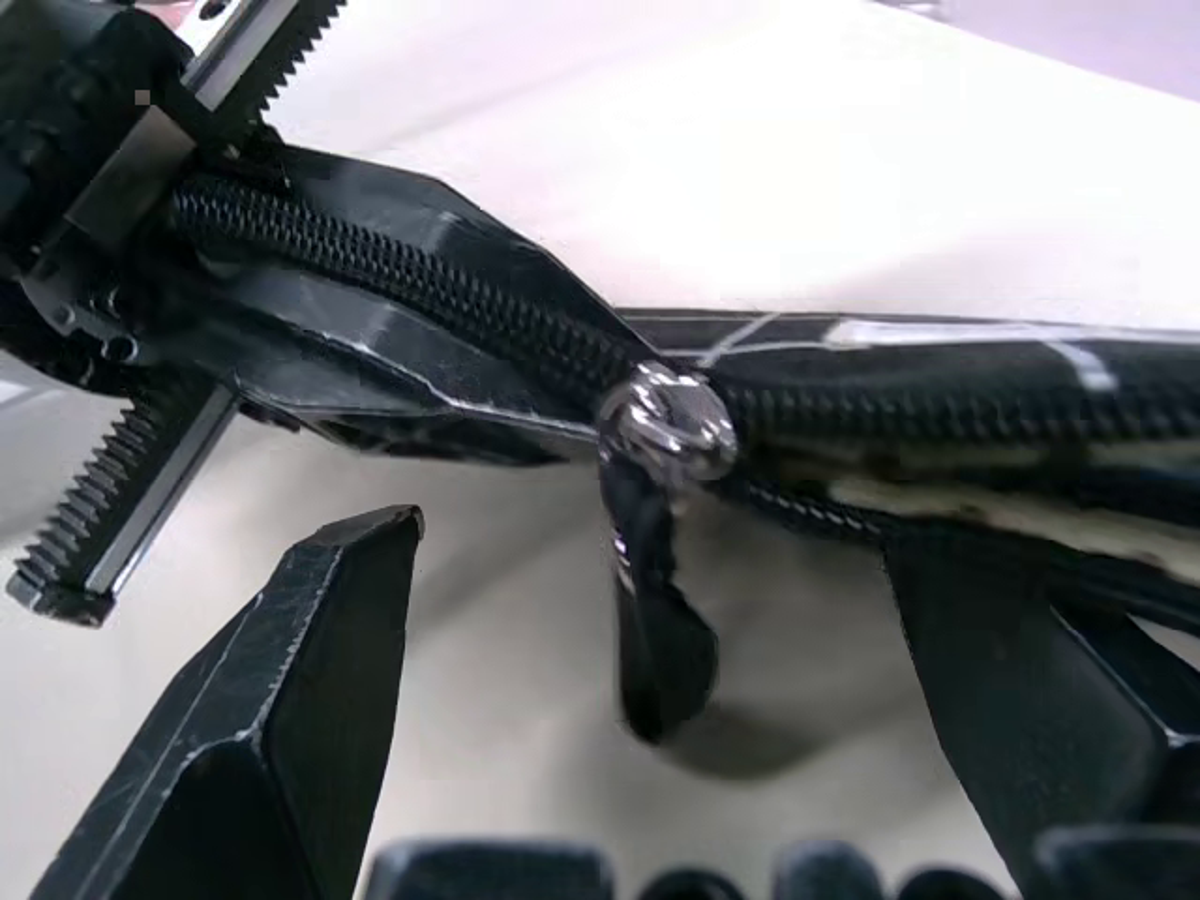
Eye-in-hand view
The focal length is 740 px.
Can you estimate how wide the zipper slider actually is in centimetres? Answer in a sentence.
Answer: To fit around the zipper slider, the fingers should spread 1.3 centimetres.
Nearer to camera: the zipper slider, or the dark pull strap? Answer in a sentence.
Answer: Comparing the zipper slider with the dark pull strap, the nearer to the camera is the zipper slider.
